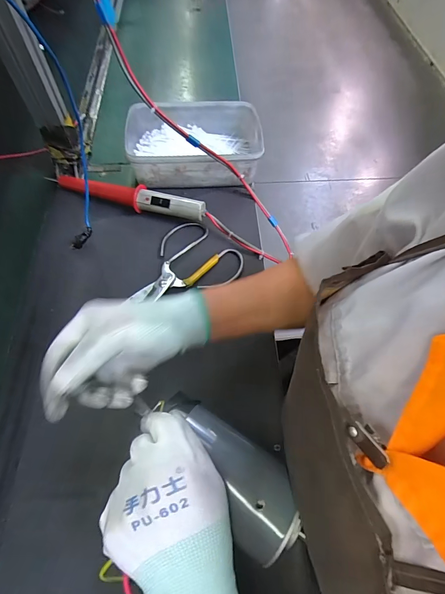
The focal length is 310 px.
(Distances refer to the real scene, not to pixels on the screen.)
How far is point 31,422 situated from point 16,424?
0.054 feet

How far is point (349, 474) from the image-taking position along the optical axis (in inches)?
6.80

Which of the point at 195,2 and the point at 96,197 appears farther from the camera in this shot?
the point at 195,2

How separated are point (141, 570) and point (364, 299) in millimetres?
236

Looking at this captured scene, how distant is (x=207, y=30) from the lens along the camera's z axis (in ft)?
3.25

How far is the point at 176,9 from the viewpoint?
3.068ft

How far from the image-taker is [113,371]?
11.87 inches

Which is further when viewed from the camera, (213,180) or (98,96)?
(98,96)

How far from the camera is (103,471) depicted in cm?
34.5

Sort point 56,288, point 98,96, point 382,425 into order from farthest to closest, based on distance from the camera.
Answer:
point 98,96
point 56,288
point 382,425

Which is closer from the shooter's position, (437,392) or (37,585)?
(437,392)

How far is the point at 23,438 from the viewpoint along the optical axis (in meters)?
0.36

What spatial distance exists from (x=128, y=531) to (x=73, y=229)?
1.408 ft

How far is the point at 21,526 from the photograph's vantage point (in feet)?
1.04

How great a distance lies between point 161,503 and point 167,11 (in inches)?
47.58

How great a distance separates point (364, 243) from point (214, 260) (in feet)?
0.83

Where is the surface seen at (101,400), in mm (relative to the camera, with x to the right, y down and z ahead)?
(-100, 85, 260)

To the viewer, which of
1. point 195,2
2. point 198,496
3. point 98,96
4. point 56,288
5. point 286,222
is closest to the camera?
point 198,496

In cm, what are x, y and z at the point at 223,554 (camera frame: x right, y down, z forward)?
(0.1, 18.0, 22.0)

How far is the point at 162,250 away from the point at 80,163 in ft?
0.77

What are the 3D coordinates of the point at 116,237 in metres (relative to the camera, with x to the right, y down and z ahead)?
(-0.166, -0.094, 0.496)

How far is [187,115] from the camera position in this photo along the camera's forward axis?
1.904 feet

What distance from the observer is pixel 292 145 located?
6.557 ft
